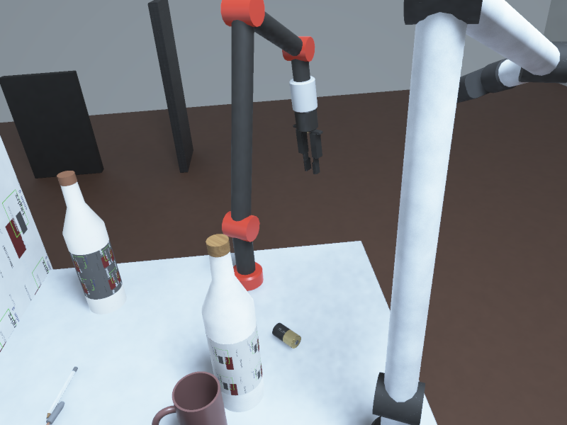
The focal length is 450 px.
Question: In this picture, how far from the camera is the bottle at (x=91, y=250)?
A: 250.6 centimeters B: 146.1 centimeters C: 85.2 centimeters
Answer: C: 85.2 centimeters

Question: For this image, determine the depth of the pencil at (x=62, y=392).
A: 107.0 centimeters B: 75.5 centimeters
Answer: B: 75.5 centimeters

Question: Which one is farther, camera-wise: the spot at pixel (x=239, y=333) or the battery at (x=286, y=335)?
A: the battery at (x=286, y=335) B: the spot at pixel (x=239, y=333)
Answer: A: the battery at (x=286, y=335)

